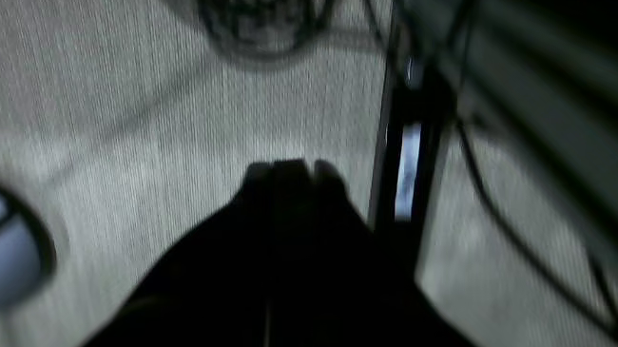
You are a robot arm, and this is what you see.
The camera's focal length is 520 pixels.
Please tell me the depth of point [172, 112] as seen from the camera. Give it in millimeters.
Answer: Close to 484 millimeters.
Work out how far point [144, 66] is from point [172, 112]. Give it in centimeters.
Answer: Straight line: 4.7 centimeters.
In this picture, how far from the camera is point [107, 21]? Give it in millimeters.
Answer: Looks like 455 millimeters.
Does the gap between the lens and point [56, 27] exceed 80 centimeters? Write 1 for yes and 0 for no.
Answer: 0
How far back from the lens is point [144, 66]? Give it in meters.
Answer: 0.469 meters, roughly.
